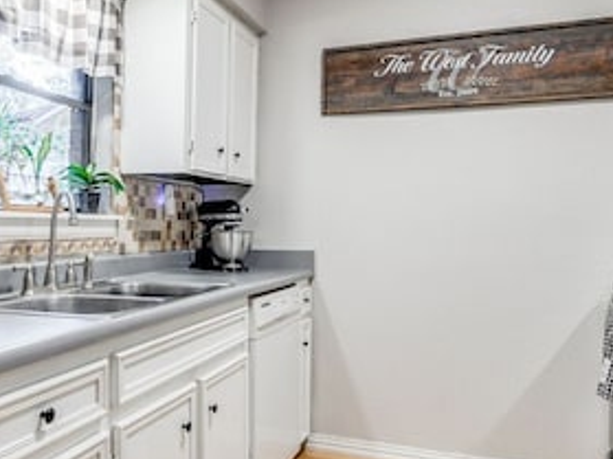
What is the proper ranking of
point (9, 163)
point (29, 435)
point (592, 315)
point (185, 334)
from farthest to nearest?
point (592, 315), point (9, 163), point (185, 334), point (29, 435)

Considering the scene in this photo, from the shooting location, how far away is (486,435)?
115 inches

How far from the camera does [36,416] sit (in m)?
1.09

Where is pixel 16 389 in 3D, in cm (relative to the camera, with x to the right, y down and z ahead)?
(-53, 29, 103)

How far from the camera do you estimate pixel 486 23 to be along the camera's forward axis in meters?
2.91

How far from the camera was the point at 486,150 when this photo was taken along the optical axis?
2.92 m

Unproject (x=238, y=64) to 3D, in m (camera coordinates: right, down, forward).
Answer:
(-0.35, -0.81, 2.95)

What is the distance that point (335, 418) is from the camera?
311 cm

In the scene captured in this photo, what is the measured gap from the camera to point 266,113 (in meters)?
3.22

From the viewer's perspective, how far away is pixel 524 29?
2854 millimetres

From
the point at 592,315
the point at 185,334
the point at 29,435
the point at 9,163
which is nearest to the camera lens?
the point at 29,435

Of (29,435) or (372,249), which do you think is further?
(372,249)

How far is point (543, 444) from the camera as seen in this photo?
2.87 m

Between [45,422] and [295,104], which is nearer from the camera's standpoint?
[45,422]

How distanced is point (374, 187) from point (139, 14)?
1.37 metres

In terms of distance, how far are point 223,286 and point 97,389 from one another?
90 cm

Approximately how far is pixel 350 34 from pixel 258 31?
1.58 ft

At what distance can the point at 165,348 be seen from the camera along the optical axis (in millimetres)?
1580

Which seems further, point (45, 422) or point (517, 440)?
point (517, 440)

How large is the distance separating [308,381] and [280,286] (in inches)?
29.1

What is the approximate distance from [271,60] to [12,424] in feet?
8.34

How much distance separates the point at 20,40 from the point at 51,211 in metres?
0.60

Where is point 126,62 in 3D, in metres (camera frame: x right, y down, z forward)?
(-0.79, -0.72, 2.52)
